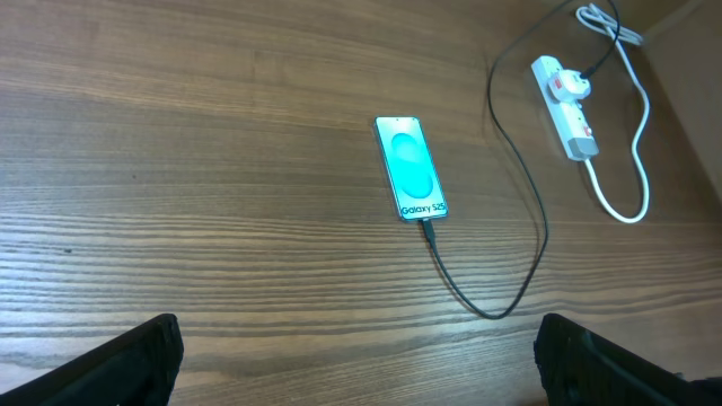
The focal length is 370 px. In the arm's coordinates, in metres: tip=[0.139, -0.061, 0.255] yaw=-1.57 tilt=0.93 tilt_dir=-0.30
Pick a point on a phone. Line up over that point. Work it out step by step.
Phone: at (407, 157)
Where the gripper would land: (247, 353)
Gap right in the picture ≈ 0.171 m
Gap up in the picture ≈ 0.240 m
Picture right, in the arm's axes = (cos(yaw), sin(yaw)) = (cos(-1.57), sin(-1.57)) = (0.001, -1.000)
Picture up, in the arm's axes = (-sin(yaw), cos(yaw)) = (1.000, 0.001)
Move = gap right × picture right + gap up × picture up = 0.171 × (0.001, -1.000) + 0.240 × (1.000, 0.001) = (0.240, -0.171) m
New position = tip + move = (0.139, -0.061) + (0.240, -0.171) = (0.379, -0.232) m
Length of the move = √(0.240² + (-0.171)²) = 0.295 m
Lined up to begin with (within 0.02 m)? 0.295 ≥ 0.02, so no
